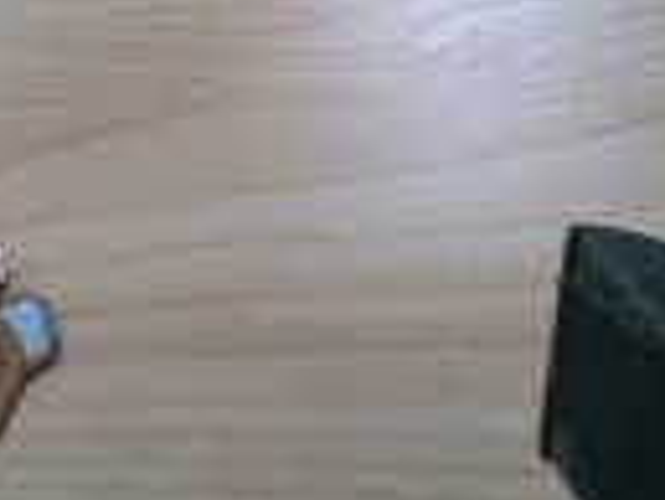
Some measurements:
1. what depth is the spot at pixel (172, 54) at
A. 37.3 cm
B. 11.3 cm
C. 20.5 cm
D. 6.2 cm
C
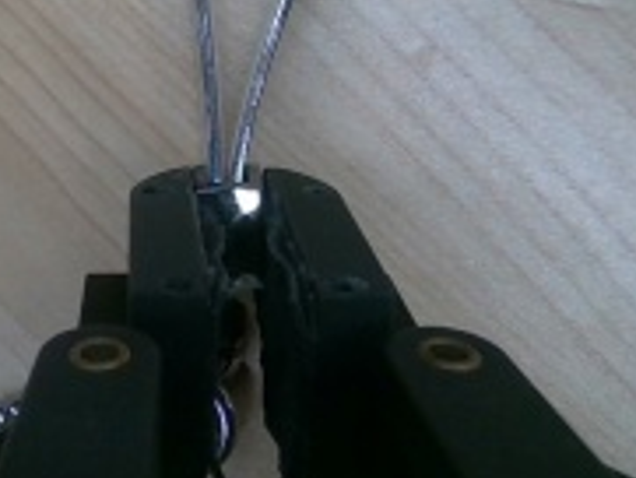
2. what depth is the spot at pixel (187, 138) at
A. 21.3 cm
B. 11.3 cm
B
